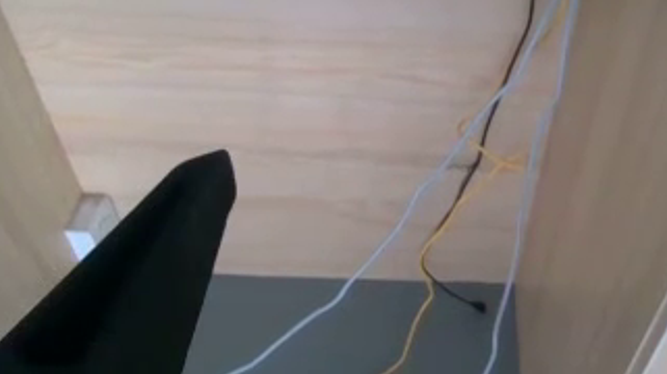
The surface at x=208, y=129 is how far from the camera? 1108mm.
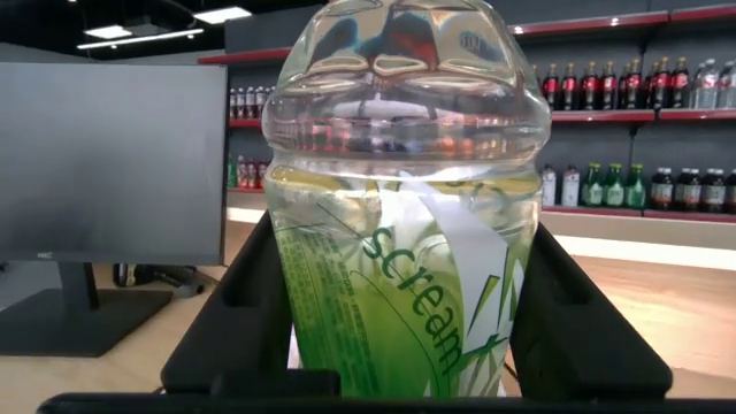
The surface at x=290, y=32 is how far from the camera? 2034mm.
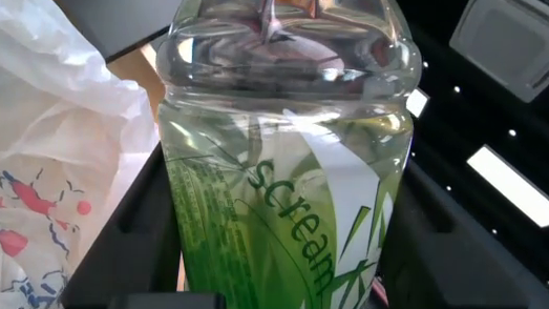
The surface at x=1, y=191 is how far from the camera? 271mm.
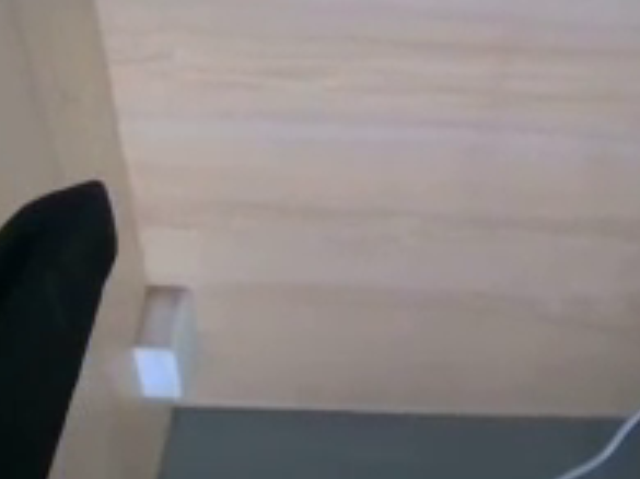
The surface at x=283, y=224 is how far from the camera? 1076mm.
